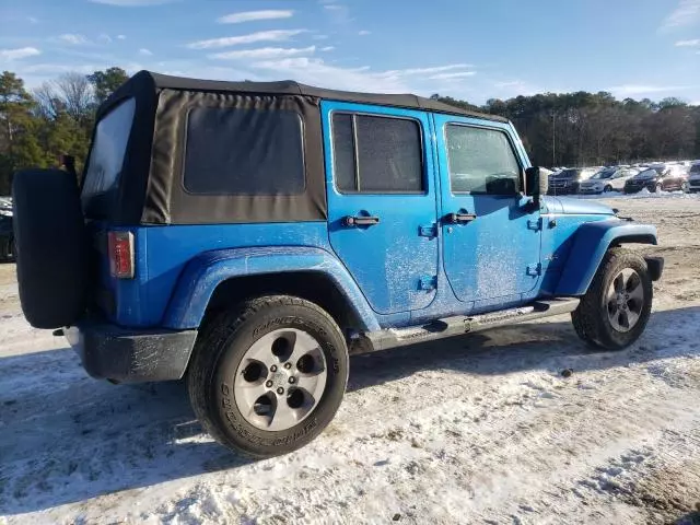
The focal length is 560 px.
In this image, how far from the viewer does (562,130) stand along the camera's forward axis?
69312 mm

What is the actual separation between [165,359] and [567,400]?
271cm

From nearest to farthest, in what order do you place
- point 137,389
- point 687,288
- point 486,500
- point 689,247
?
point 486,500 → point 137,389 → point 687,288 → point 689,247

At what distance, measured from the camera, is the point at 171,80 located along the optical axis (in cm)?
307

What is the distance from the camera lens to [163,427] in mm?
3596

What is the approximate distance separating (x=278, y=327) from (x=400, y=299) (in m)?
1.02

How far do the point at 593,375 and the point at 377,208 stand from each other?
2250 mm

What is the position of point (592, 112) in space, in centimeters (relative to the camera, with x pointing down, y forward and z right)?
(-1887, 6994, 3040)

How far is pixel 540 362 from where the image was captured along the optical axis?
470 cm

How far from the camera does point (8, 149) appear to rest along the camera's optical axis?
37.1m

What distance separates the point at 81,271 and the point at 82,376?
5.64 ft

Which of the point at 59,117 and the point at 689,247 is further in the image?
the point at 59,117

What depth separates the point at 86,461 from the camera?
10.4 ft

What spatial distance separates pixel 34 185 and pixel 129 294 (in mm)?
864

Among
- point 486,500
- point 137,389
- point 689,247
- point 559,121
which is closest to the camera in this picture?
point 486,500

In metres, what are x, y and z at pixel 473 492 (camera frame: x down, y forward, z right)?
(1.15, 2.79, 0.62)

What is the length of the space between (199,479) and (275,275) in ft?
3.93

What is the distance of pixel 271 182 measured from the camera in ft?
10.8

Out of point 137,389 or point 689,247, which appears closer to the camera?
point 137,389

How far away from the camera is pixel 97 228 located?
334 centimetres

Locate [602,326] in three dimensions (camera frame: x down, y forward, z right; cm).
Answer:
(55, 481, 218)

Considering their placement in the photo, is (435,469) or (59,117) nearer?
(435,469)

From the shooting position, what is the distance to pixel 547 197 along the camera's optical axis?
15.6ft
